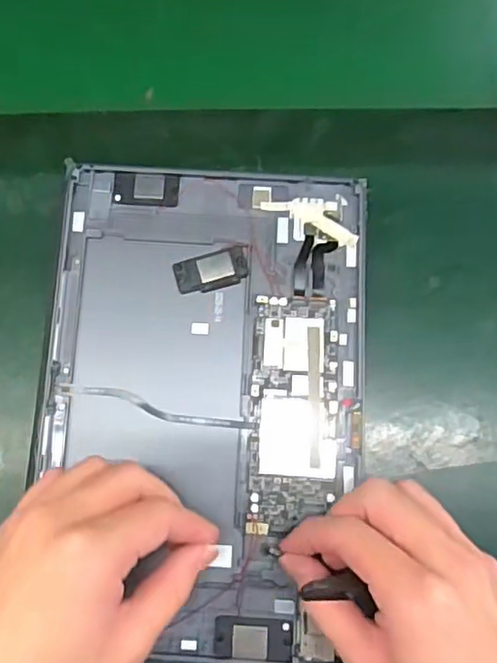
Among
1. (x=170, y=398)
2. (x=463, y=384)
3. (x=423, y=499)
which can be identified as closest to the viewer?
(x=423, y=499)

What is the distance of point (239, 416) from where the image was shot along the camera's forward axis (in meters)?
0.317

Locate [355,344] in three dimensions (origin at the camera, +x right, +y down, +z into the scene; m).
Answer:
(0.057, 0.007, 0.329)

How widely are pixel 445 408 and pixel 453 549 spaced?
108 mm

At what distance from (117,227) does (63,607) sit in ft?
0.660

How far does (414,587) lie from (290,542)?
0.068 meters

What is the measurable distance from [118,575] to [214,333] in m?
0.142

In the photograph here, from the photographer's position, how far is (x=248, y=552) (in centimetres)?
30.7

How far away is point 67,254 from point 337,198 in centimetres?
15.6

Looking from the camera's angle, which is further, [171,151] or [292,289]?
[171,151]

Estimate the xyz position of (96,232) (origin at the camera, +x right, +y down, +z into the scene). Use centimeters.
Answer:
(-8.6, -5.6, 33.3)

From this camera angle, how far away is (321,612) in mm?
273

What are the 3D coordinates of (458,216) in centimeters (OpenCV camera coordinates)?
(12.8, -7.0, 38.0)

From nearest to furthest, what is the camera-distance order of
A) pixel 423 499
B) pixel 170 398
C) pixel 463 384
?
pixel 423 499, pixel 170 398, pixel 463 384

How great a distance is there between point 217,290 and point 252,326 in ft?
0.092

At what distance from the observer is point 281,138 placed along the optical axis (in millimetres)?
380

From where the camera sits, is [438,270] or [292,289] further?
[438,270]

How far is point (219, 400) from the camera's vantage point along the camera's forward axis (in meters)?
0.319

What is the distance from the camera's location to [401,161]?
1.244ft

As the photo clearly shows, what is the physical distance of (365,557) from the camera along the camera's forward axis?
0.849ft

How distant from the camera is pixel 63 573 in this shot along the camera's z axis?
20.6cm

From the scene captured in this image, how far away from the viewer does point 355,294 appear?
333 millimetres

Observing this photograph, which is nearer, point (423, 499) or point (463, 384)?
point (423, 499)
